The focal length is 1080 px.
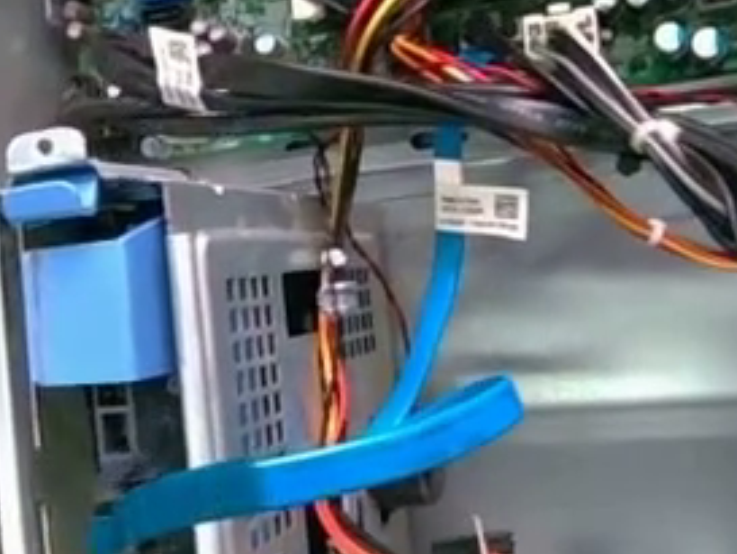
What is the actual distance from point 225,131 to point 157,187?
0.07 metres

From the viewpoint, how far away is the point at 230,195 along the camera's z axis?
231 millimetres

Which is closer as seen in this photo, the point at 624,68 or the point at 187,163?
the point at 624,68

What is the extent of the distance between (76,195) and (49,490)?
0.192ft

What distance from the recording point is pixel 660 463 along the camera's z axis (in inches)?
12.63

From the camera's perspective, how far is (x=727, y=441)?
315 mm

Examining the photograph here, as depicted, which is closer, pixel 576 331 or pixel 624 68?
pixel 624 68

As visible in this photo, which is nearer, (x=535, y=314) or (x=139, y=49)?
(x=139, y=49)

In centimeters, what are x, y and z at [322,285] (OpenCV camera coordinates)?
(-1.2, 0.2, 27.2)

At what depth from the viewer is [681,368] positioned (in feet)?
1.04

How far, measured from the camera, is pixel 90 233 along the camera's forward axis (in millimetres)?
203

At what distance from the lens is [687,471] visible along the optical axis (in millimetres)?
319

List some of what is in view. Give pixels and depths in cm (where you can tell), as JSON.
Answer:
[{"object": "flat blue disk wire", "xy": [314, 460]}, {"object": "blue carrier", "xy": [93, 290], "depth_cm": 19.4}]

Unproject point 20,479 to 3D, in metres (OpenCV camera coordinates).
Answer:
(-0.068, 0.039, 0.204)

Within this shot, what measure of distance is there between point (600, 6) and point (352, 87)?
0.268ft

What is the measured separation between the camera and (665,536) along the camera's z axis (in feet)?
1.05

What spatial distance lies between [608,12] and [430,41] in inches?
2.02

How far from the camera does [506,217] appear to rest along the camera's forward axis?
0.891ft
